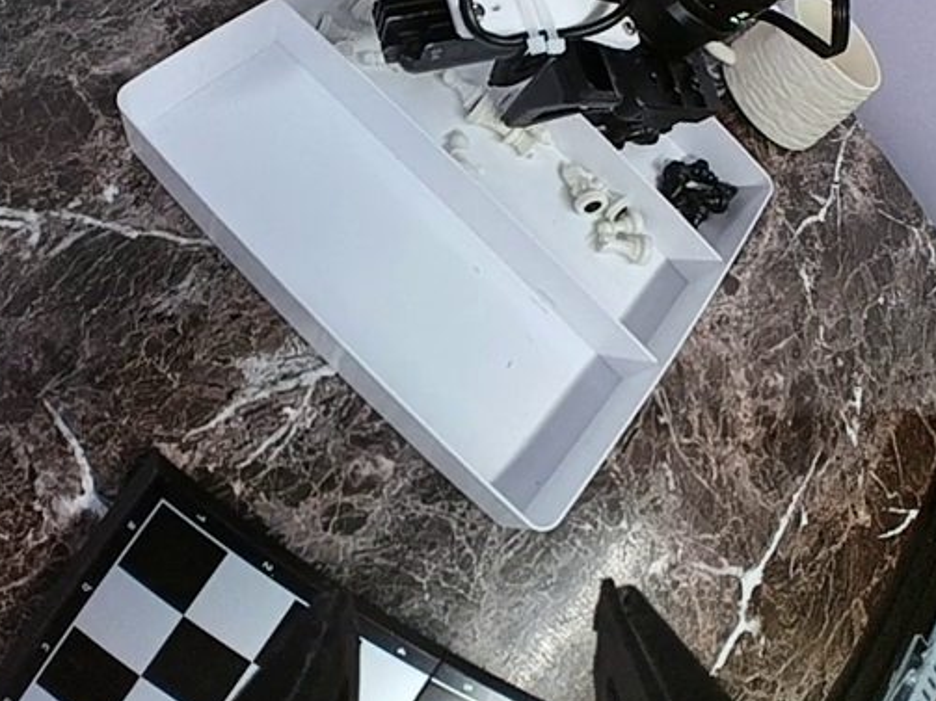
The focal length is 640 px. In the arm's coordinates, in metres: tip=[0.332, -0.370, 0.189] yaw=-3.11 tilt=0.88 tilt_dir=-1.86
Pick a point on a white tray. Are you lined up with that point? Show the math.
White tray: at (508, 344)
Where the gripper would land if it went straight down: (328, 567)
Offset right in the image ≈ 0.081 m
Offset up in the image ≈ 0.104 m
Image right, in the arm's axes = (cos(yaw), sin(yaw)) = (cos(-3.11), sin(-3.11)) = (-1.000, -0.032)
Image up, in the arm's axes = (-sin(yaw), cos(yaw)) = (0.032, -1.000)
Move = offset right × image right + offset up × image up = 0.081 × (-1.000, -0.032) + 0.104 × (0.032, -1.000) = (-0.078, -0.107) m
New position = tip + move = (0.332, -0.370) + (-0.078, -0.107) = (0.254, -0.477) m
Distance to move = √((-0.078)² + (-0.107)²) = 0.132 m
Lined up (within 0.02 m)? 0.132 ≥ 0.02, so no
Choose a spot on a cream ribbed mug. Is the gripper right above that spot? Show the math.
Cream ribbed mug: at (789, 92)
Where the gripper would land if it went straight down: (328, 567)
Offset right in the image ≈ 0.286 m
Offset up in the image ≈ 0.289 m
Image right, in the arm's axes = (cos(yaw), sin(yaw)) = (cos(-3.11), sin(-3.11)) = (-1.000, -0.032)
Image up, in the arm's axes = (-sin(yaw), cos(yaw)) = (0.032, -1.000)
Move = offset right × image right + offset up × image up = 0.286 × (-1.000, -0.032) + 0.289 × (0.032, -1.000) = (-0.277, -0.298) m
New position = tip + move = (0.332, -0.370) + (-0.277, -0.298) = (0.055, -0.668) m
Distance to move = √((-0.277)² + (-0.298)²) = 0.407 m
Lined up (within 0.02 m)? 0.407 ≥ 0.02, so no
